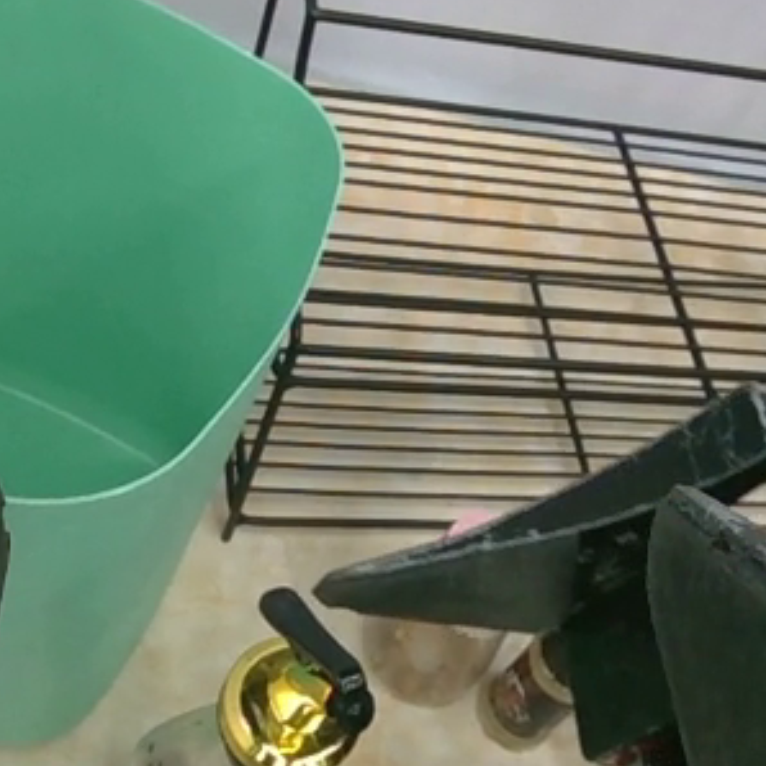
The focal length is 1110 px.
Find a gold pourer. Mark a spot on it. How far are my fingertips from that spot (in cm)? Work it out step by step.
Where the fingertips would meet: at (316, 515), depth ≈ 14.9 cm
Gold pourer: at (294, 710), depth ≈ 26.2 cm
Forward = object depth − fingertip depth = 26.2 − 14.9 = 11.3 cm
Right of the fingertips ≈ -0.5 cm
Down from the fingertips ≈ 6.1 cm
Total distance = √(forward² + right² + down²) = √(11.3² + (-0.5)² + 6.1²) = 12.9 cm
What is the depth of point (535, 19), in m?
0.799
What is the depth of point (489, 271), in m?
0.736
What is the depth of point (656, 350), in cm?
73.9
